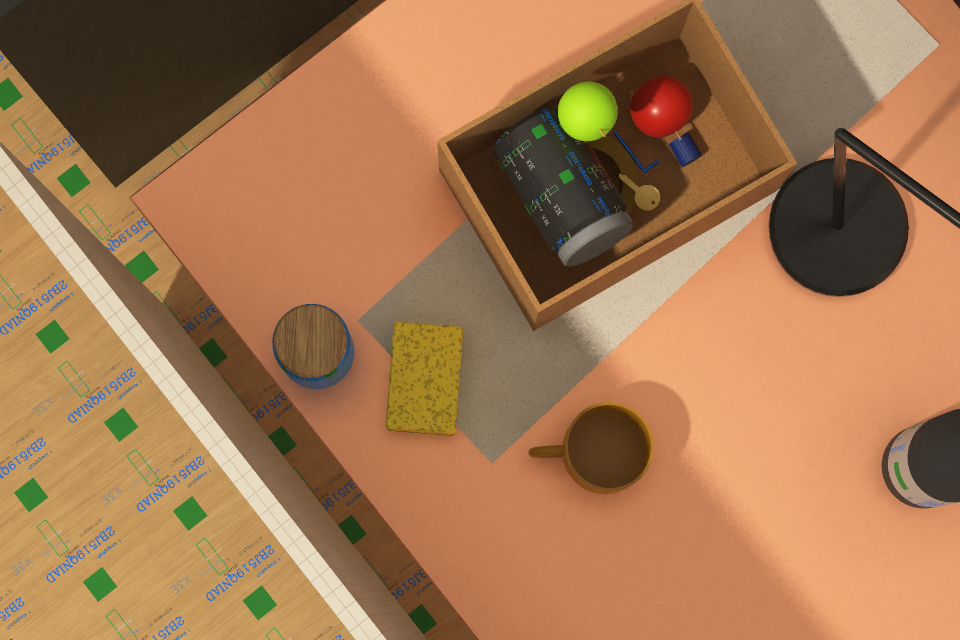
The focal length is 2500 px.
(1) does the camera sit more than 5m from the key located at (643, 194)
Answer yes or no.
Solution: No
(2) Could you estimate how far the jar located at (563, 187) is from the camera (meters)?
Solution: 2.51m
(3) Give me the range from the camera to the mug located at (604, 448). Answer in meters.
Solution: 2.63m
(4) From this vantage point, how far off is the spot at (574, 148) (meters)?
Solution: 2.53m
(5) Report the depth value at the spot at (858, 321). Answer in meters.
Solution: 2.65m
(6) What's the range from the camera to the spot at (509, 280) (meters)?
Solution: 2.58m
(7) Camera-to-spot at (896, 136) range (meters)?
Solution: 2.67m
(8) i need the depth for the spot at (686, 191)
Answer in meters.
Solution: 2.66m
